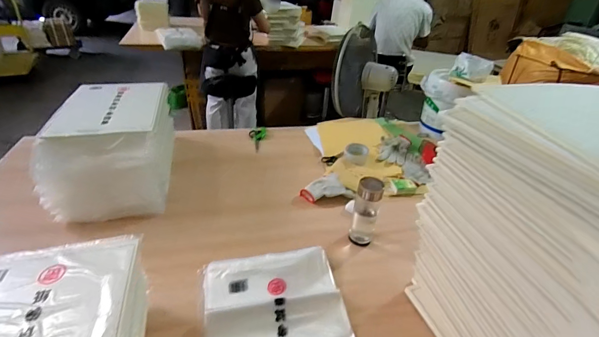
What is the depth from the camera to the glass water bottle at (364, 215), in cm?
82.3
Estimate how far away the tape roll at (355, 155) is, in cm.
117.4
